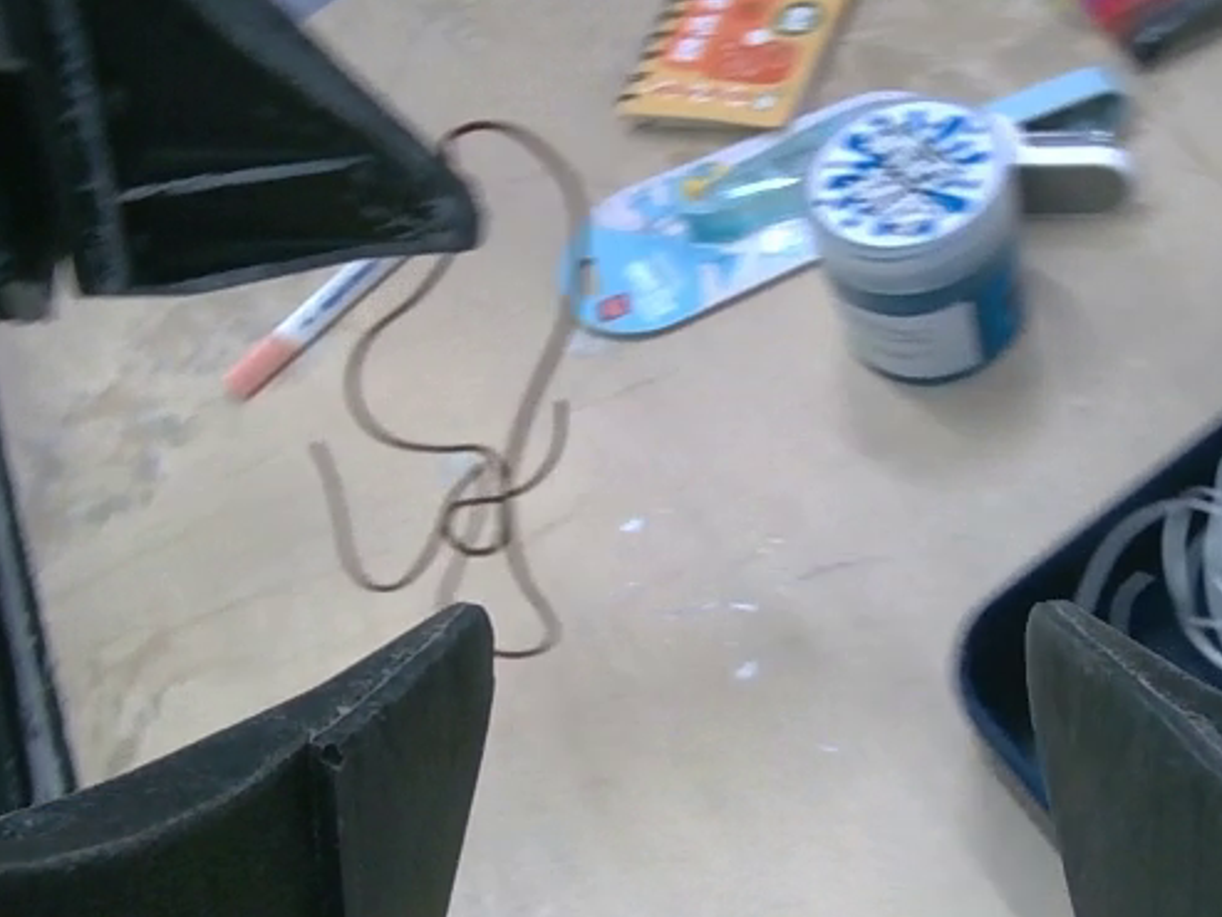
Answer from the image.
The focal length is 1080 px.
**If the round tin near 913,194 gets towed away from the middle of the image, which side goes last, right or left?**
left

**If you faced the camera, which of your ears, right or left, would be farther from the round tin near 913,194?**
right

